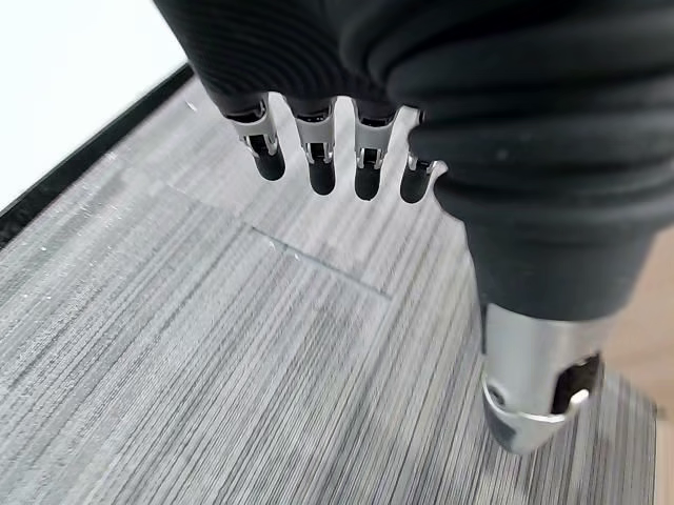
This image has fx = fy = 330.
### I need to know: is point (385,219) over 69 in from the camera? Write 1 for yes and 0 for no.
0

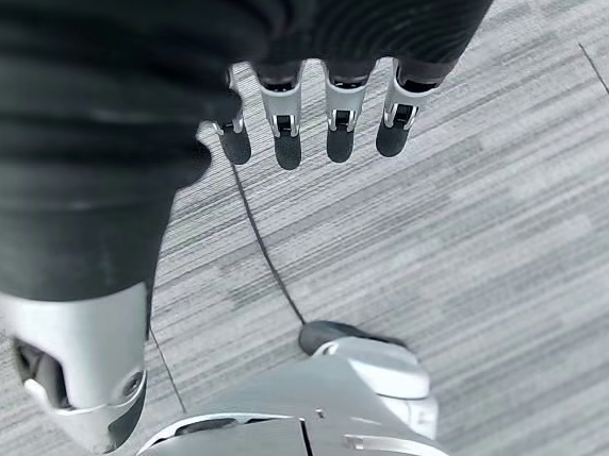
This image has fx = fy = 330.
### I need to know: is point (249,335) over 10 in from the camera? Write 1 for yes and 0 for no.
1

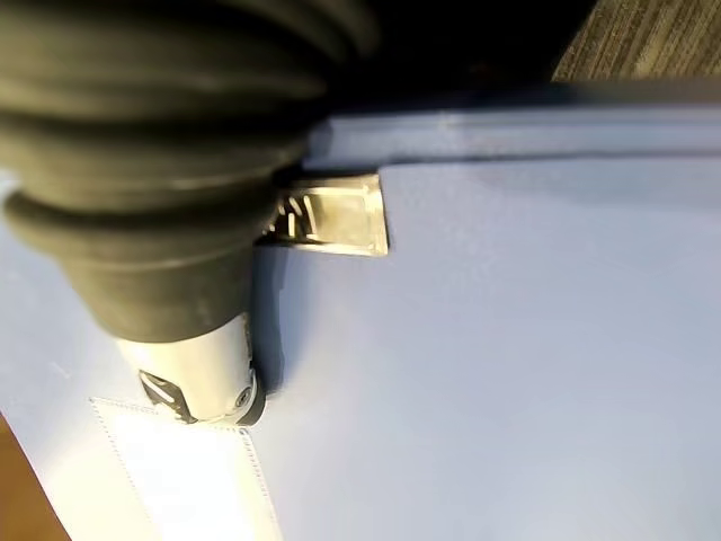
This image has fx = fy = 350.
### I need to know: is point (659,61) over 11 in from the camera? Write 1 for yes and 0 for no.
1

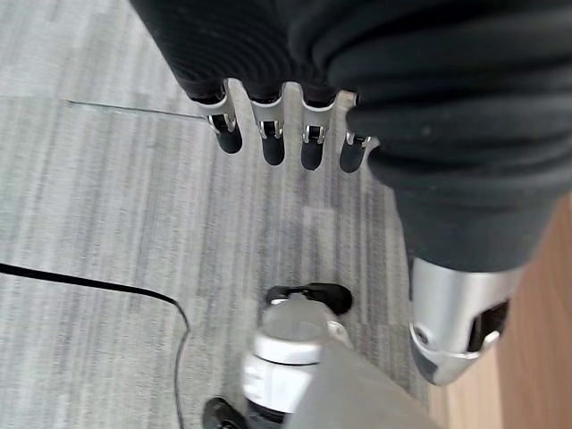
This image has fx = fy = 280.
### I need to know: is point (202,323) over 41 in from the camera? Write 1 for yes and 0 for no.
0

